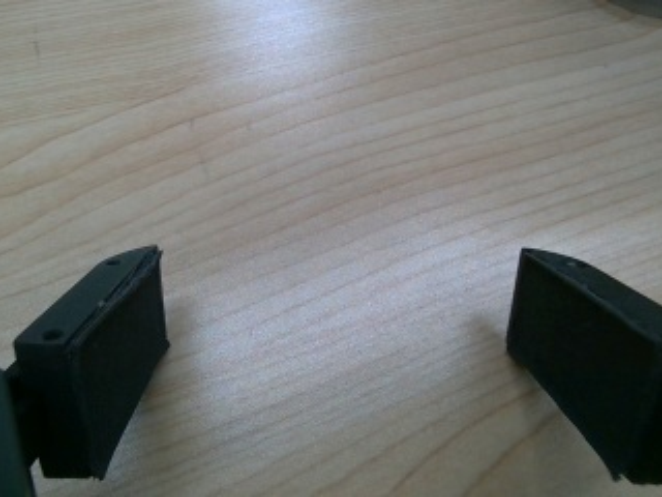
Prompt: Tell me how far it is between the surface at <102, 199> and the surface at <1, 268>. Give it in centimetres. Leave out the unit.
Response: 3.0

Prompt: Tell me how far it is between the surface at <377, 340> and the surface at <650, 148>. Give it in centimetres. Leave out the unit.
Response: 10.2

Prompt: Tell me how far it is between the surface at <578, 50> and the surface at <307, 293>. Give it in centimetres. Leave out the unit.
Response: 12.6

